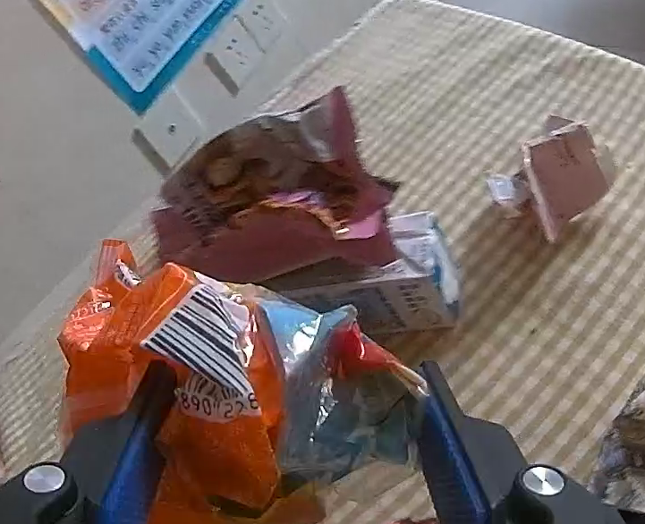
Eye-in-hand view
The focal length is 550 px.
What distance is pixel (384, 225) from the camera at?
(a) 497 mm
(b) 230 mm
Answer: (b) 230 mm
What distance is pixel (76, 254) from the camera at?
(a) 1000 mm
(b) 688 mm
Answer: (b) 688 mm
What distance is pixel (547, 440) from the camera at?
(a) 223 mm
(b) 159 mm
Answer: (a) 223 mm
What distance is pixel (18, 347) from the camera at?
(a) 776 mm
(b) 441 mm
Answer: (b) 441 mm
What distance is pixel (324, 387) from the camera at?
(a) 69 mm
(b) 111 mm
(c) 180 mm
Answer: (b) 111 mm
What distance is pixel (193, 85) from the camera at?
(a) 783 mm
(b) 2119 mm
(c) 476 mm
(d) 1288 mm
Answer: (a) 783 mm
